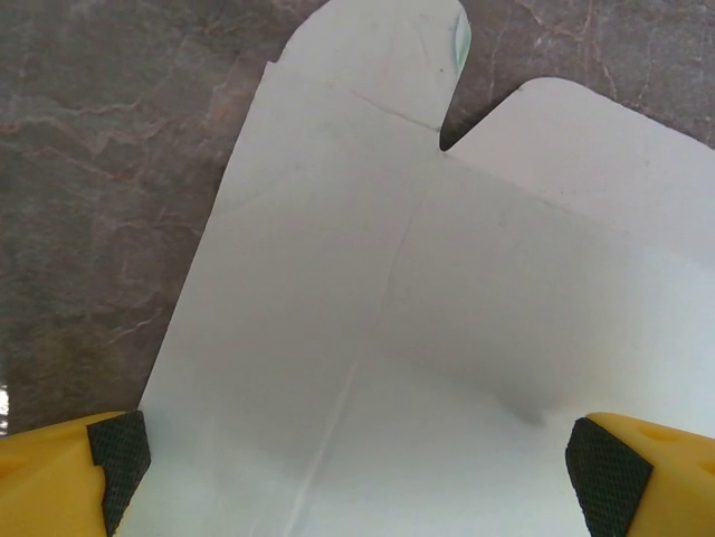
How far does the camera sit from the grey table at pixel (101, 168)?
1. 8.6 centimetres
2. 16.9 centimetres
1. 8.6 centimetres

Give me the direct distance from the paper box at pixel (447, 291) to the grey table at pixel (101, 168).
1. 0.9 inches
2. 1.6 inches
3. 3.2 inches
3. 3.2 inches

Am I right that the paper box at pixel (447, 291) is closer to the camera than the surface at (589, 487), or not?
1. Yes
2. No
2. No

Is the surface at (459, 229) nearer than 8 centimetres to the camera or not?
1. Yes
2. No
2. No

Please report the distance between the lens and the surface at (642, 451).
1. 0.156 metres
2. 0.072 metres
2. 0.072 metres

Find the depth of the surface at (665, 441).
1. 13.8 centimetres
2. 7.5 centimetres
2. 7.5 centimetres

